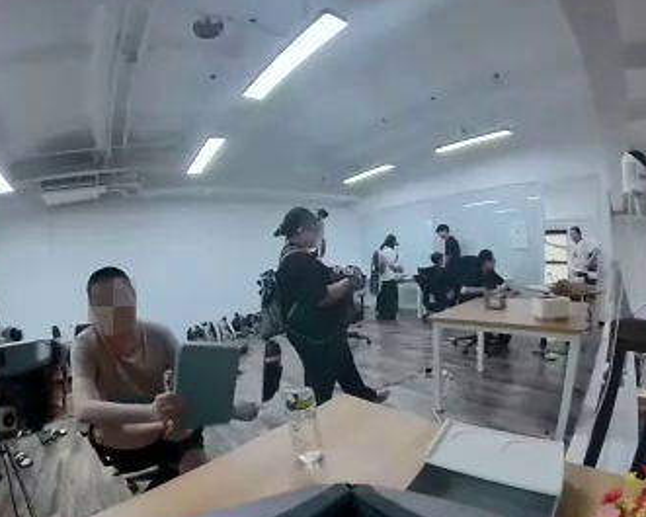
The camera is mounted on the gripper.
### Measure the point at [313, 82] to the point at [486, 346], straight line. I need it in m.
4.03

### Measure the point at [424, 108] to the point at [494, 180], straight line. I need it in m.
1.71

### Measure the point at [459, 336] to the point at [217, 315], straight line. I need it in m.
4.18

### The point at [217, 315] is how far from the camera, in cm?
530

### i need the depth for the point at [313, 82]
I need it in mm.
3915

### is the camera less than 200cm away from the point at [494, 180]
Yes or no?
no

